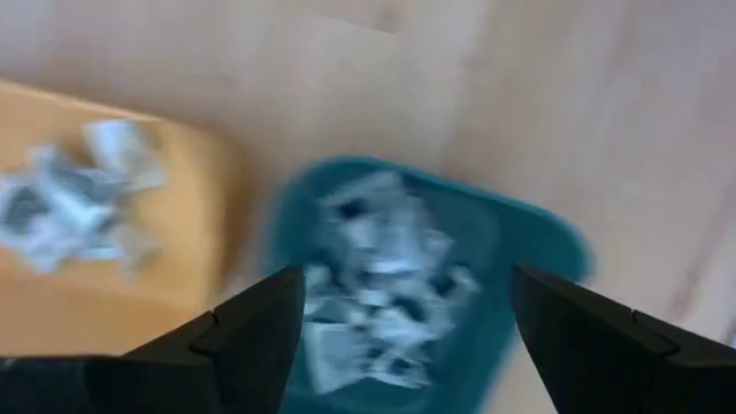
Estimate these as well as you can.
Where along the depth axis is pixel (151, 158), counting from the camera, in cm? Format: JSON -> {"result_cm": 21.5}
what is distance of pixel (596, 362) to the camera
[cm] Format: JSON -> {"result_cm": 7.0}
If I'm looking through this camera, how far away is pixel (178, 204), in cm? Format: JSON -> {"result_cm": 22.9}
Checking: how far is pixel (382, 381) from pixel (21, 48), in cm? Format: JSON -> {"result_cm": 28.7}
Compute the depth of pixel (24, 101) in camera coordinates. [cm] Format: JSON -> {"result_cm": 21.1}
Straight-line distance, pixel (24, 101) to pixel (178, 204), in cm? Format: JSON -> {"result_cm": 10.0}
What depth would a depth sensor at the camera report for pixel (714, 99), in cm? Format: JSON -> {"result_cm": 21.8}
What is the direct line distance between pixel (714, 99) and pixel (596, 362), in cm? Format: JSON -> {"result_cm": 23.8}
